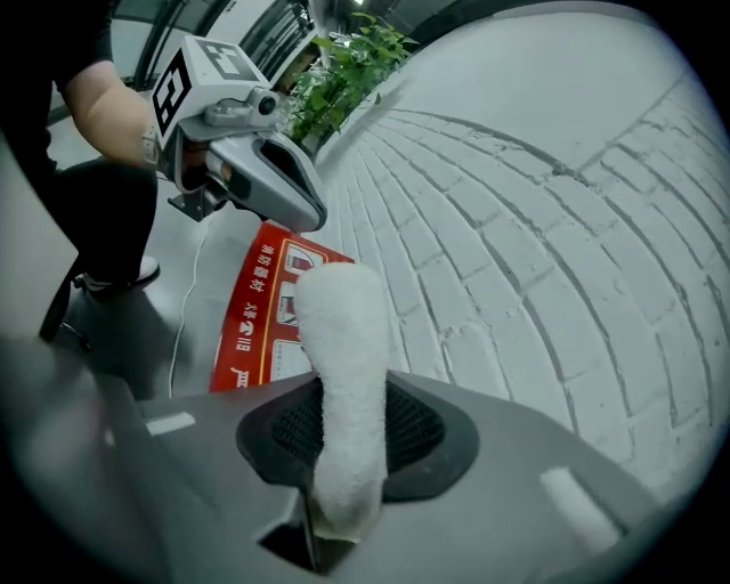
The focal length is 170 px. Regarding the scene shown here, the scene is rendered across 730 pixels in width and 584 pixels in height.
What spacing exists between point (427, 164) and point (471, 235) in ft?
0.872

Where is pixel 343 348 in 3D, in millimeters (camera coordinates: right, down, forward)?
(-9, 30, 79)

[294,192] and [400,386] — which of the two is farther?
[294,192]

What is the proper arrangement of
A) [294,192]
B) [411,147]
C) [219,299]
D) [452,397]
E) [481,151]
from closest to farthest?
[452,397] < [294,192] < [481,151] < [411,147] < [219,299]

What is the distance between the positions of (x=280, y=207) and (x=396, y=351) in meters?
0.267

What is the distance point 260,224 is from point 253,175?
1.079 meters

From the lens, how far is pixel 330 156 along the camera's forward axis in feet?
4.585

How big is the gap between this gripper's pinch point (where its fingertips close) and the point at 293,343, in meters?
0.100

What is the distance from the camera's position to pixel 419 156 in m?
0.408

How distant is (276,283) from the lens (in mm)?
207

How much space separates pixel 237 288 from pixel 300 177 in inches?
5.32

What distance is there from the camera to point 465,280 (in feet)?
0.763

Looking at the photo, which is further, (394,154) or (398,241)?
(394,154)

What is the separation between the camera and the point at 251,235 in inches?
34.30

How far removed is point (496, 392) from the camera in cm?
15.4

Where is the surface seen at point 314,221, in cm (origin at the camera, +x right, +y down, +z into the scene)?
(-3.7, -5.0, 12.7)

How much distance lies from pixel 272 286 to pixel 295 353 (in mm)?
86

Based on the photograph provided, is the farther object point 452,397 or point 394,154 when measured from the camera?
point 394,154

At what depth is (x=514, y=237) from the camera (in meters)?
0.190

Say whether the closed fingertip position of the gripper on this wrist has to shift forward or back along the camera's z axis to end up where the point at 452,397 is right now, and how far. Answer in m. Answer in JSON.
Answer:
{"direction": "back", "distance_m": 0.046}

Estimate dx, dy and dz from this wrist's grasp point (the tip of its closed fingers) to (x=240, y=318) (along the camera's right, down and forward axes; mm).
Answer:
(-119, -20, 48)

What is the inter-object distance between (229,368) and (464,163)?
0.500 metres

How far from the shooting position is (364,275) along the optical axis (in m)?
0.097

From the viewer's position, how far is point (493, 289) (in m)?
0.199

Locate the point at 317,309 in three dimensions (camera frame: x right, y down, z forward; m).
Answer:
(-0.023, 0.012, 0.086)

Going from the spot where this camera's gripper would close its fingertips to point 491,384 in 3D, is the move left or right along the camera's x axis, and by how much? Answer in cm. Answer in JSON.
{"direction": "right", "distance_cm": 16.2}

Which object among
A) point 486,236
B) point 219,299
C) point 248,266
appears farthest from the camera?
point 219,299
